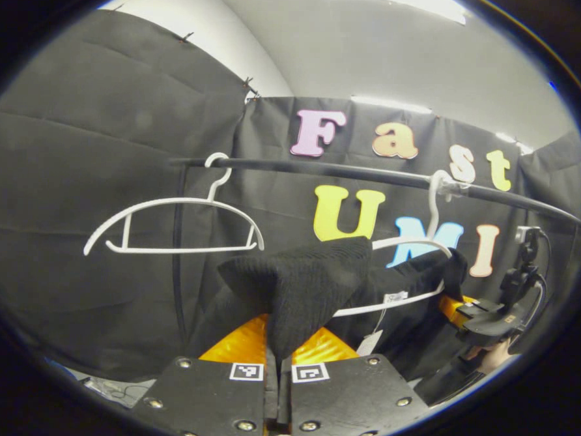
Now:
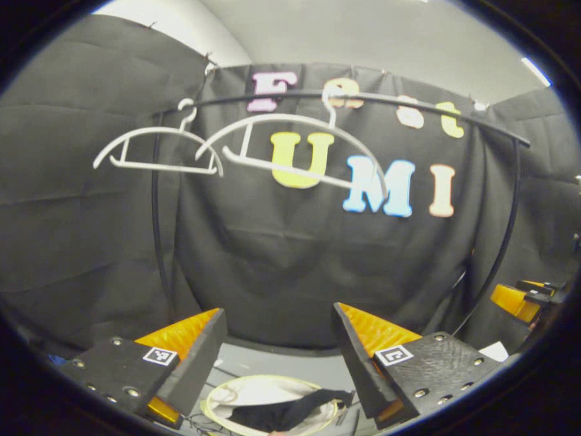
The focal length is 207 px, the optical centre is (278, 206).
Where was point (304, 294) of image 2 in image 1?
hidden
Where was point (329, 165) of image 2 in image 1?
[377, 225]
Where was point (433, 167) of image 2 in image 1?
[479, 227]
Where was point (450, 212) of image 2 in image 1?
[488, 272]
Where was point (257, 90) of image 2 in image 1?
[302, 130]
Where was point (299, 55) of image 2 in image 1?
[341, 89]
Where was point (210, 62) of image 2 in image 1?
[250, 89]
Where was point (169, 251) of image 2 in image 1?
[189, 297]
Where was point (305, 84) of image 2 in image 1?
[354, 126]
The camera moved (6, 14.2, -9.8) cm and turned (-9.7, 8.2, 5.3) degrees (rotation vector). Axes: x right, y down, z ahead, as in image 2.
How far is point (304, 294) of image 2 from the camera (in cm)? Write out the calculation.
Match in image 1: hidden, so can't triangulate
Estimated depth: about 101.7 cm
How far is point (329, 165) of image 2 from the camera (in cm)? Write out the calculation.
Match in image 1: (377, 225)
Lens distortion: too large to triangulate
Estimated depth: about 97.4 cm
